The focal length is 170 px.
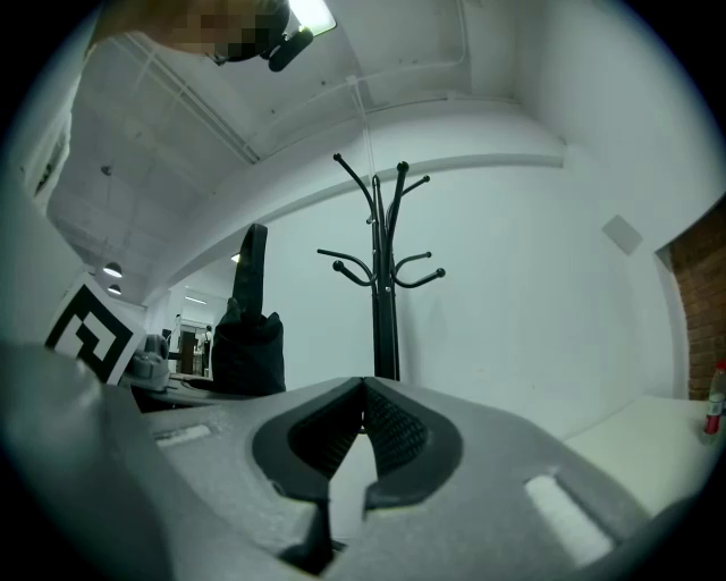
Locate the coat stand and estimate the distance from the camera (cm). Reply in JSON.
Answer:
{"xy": [386, 284], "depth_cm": 38.3}

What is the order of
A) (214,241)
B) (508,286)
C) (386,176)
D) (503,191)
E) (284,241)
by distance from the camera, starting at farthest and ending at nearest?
(214,241), (284,241), (386,176), (503,191), (508,286)

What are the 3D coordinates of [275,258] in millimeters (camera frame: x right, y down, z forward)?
(-598, -210, 1071)

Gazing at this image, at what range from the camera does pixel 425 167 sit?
0.885m

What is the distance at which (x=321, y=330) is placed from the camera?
30.78 inches

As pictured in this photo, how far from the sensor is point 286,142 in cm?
165.9

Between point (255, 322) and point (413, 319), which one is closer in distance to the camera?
point (255, 322)

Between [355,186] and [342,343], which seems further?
[355,186]

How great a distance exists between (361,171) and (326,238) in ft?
1.715

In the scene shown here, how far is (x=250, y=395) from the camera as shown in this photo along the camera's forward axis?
0.114 m

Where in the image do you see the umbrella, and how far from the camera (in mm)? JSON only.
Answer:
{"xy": [247, 336], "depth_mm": 130}

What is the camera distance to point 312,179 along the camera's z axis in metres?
1.173

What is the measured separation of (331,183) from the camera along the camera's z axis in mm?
1055

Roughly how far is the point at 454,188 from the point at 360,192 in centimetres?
56.5

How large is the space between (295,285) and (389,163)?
0.952 metres

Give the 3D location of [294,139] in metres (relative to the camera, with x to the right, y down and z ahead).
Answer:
(-0.848, -1.838, 1.609)

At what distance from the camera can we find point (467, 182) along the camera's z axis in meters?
0.782

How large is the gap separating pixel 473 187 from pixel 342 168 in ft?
2.930

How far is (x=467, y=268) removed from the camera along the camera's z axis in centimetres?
65.4
